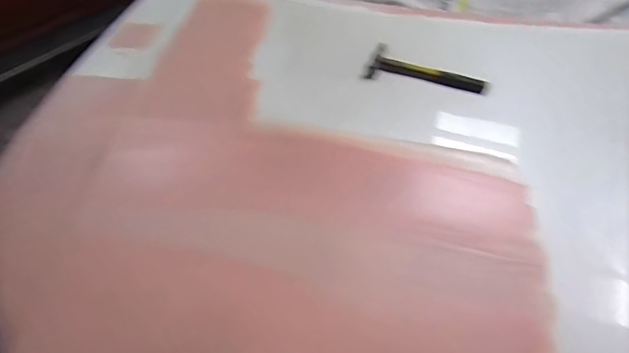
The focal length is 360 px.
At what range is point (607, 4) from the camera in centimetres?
94.2

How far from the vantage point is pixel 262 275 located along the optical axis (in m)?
0.601

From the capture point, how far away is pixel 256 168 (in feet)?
2.124

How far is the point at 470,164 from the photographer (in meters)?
0.660

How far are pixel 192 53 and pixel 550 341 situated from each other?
90.6 cm

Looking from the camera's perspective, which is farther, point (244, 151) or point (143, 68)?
point (143, 68)

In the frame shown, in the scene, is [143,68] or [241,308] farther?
[143,68]

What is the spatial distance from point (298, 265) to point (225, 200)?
172 mm

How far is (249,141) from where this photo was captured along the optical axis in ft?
2.206

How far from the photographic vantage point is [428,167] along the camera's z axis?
2.116ft

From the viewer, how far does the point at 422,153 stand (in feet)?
2.172

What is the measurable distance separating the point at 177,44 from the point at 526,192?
2.736 feet

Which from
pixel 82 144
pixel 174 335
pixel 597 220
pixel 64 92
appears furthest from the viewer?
pixel 597 220

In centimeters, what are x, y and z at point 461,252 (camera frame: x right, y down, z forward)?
(23.2, 12.0, 56.1)

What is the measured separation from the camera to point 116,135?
29.06 inches

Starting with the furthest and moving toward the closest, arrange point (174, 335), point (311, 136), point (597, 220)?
1. point (597, 220)
2. point (311, 136)
3. point (174, 335)

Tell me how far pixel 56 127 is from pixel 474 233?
827mm

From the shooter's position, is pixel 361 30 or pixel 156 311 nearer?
pixel 156 311

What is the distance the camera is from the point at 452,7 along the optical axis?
0.985 m

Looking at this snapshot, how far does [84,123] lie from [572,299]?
4.524 ft

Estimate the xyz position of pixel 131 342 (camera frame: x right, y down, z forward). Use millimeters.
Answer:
(-274, 248, 534)

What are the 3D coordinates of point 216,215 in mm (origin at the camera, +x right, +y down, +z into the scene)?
(-171, 68, 623)

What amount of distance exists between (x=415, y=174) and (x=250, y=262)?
1.068 feet
